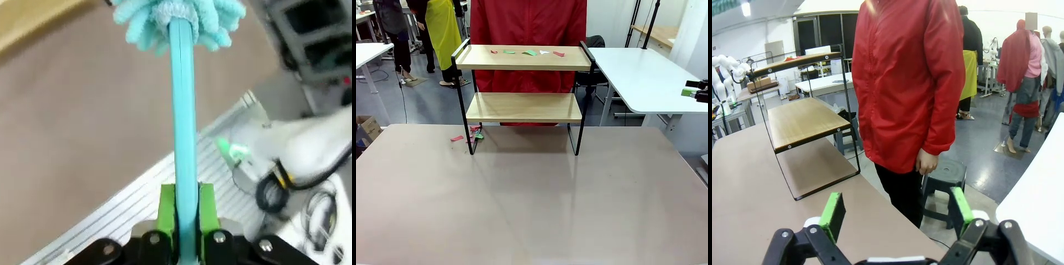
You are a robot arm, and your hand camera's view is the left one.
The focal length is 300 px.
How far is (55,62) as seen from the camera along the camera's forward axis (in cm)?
65.3

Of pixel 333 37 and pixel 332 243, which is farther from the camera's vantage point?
pixel 333 37

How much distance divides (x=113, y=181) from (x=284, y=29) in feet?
5.874

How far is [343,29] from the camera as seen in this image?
153.1 cm

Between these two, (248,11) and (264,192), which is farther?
(264,192)

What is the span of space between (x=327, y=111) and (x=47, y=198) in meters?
2.288

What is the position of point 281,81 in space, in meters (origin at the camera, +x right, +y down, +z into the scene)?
(0.787, -0.371, 2.090)

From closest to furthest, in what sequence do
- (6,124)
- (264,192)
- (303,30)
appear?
(6,124)
(264,192)
(303,30)

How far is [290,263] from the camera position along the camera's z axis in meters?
0.092

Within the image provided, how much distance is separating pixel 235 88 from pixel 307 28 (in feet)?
4.974

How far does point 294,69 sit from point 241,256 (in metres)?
2.255

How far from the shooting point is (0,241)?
610mm

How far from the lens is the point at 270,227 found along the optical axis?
1.057 metres

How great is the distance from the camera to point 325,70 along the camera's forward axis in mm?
1870

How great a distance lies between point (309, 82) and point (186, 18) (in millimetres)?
2186

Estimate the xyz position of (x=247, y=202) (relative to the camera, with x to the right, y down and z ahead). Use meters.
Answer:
(0.262, 0.257, 1.053)

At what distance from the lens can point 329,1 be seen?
2100 mm

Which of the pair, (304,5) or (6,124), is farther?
(304,5)

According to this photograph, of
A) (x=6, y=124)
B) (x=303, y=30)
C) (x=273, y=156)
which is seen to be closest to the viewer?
(x=6, y=124)

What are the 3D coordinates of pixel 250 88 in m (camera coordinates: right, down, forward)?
(0.227, -0.132, 0.873)

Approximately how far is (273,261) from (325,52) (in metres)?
2.345

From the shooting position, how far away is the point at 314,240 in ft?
3.450

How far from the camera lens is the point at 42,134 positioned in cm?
65.0
